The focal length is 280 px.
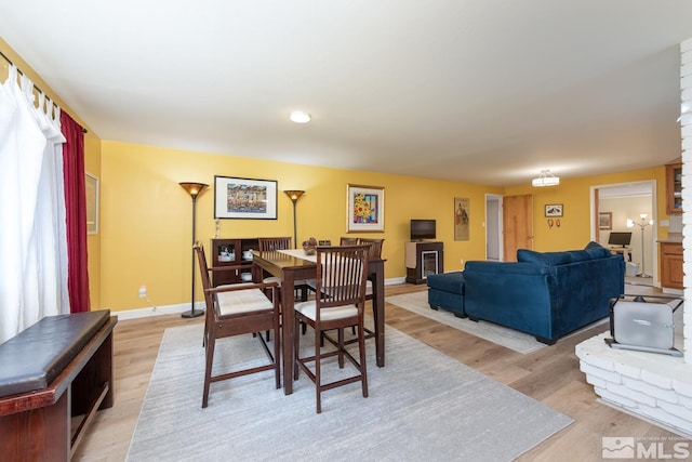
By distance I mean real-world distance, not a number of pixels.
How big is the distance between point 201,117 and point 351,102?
154 cm

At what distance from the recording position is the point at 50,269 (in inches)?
79.0

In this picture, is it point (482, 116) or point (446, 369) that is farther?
point (482, 116)

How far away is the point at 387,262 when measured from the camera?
19.4ft

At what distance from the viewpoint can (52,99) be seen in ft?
7.62

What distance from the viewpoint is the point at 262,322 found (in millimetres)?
2045

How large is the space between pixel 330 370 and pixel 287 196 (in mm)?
3058

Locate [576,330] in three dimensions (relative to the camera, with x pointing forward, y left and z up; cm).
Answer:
(313, -256, -110)

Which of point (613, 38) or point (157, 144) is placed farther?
point (157, 144)

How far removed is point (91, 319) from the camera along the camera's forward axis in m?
1.74

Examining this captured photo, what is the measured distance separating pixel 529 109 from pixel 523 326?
2171mm

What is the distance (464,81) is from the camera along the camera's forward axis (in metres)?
2.21

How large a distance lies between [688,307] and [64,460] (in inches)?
133

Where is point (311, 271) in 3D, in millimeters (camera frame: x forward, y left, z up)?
(2098, 253, -297)

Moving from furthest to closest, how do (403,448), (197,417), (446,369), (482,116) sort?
(482,116) → (446,369) → (197,417) → (403,448)

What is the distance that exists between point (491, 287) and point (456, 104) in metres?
2.00

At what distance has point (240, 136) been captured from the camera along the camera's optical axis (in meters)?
3.45

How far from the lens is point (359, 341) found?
1.98 metres

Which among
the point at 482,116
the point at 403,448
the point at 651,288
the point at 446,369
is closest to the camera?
the point at 403,448

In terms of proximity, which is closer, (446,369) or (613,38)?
(613,38)

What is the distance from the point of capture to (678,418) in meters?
1.59

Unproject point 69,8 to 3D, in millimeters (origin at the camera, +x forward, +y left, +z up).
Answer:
(1473, 1438, 1160)

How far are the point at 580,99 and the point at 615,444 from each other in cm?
260
